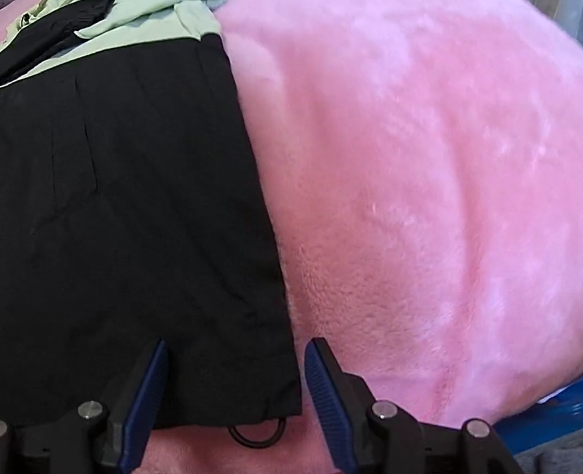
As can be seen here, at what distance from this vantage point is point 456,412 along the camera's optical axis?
106 millimetres

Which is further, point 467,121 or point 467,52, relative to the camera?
point 467,52

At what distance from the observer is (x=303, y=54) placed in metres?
0.185

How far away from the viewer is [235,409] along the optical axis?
0.354 feet

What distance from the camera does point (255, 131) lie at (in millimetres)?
161

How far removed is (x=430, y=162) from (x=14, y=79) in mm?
411

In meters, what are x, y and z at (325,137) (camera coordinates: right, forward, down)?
(0.017, 0.152, -0.047)

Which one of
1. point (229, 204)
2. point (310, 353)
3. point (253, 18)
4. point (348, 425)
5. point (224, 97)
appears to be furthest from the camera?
point (253, 18)

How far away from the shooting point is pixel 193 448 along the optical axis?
0.127 metres

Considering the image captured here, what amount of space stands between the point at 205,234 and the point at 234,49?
14.4 centimetres

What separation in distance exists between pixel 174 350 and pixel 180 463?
0.223 ft

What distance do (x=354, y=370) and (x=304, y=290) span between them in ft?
0.120

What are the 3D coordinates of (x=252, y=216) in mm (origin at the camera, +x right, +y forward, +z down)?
(-16, 137, -9)

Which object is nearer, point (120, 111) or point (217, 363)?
point (217, 363)

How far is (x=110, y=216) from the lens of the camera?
0.443 ft

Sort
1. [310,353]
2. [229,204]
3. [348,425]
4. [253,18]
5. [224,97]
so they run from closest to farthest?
[348,425]
[310,353]
[229,204]
[224,97]
[253,18]

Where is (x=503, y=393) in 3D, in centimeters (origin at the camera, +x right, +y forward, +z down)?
(9.1, 10.6, 6.1)

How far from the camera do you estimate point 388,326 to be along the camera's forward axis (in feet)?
0.382

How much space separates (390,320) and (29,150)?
22.8 cm

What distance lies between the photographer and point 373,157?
14.3 centimetres

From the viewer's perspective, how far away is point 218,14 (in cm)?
23.1

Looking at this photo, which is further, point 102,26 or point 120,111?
point 102,26

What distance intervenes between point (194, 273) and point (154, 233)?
26 millimetres
